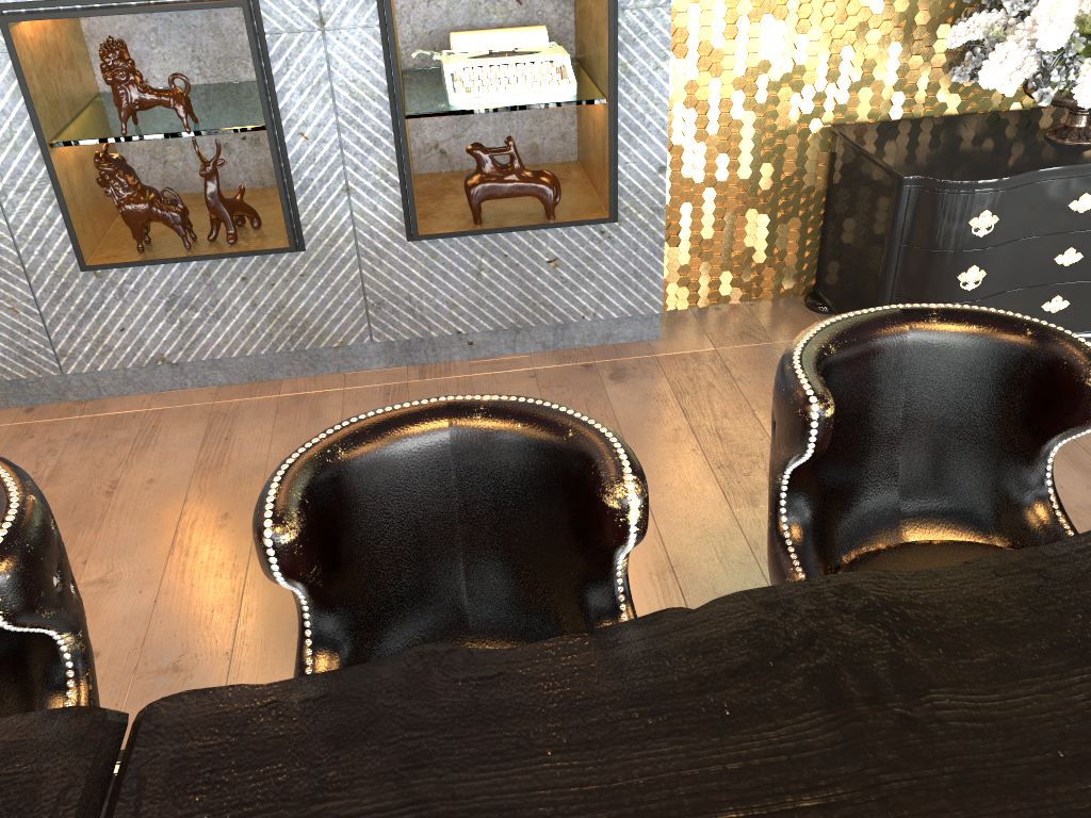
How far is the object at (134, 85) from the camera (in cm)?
294.5
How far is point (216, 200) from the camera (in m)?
3.173
